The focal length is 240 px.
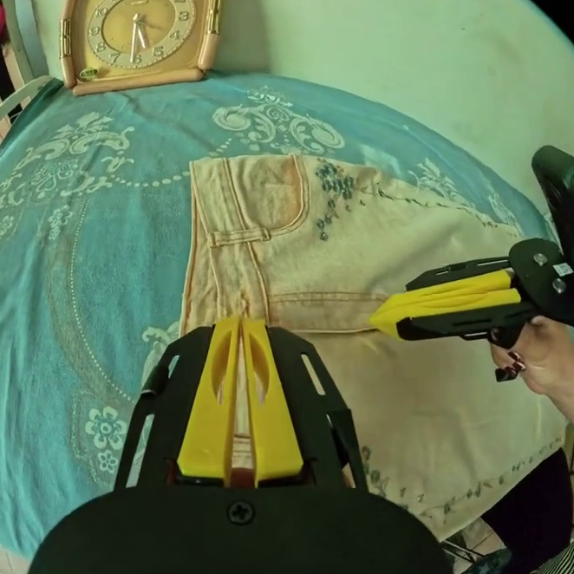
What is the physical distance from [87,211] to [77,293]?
0.412 ft

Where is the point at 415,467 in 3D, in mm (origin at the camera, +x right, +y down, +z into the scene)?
(158, 191, 208)

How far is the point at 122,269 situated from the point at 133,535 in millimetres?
263

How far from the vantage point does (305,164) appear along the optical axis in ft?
1.127

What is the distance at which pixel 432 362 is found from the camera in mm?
273

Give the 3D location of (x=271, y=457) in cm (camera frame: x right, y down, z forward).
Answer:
(-0.3, 4.7, 5.7)

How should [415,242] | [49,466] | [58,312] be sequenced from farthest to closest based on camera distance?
[415,242], [58,312], [49,466]

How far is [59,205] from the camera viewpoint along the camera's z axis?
24.4cm

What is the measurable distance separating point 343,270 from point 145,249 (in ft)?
0.761

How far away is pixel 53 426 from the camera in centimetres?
13.3

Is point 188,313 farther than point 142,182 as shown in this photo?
No

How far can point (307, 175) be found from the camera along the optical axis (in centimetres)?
33.8

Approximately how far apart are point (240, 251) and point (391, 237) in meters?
0.224

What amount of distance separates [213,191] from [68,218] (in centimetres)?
20.3

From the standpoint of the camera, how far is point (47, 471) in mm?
108

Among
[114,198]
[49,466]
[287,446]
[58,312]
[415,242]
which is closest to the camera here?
[287,446]

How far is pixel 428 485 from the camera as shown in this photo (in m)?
0.202

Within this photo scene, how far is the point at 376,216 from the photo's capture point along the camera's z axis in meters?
0.362

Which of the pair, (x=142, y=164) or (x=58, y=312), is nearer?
(x=58, y=312)

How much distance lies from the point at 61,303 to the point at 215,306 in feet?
0.584

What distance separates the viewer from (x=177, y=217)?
0.909ft

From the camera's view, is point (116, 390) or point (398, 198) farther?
point (398, 198)

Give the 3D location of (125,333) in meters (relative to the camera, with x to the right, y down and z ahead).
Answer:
(-0.157, 0.041, 0.201)
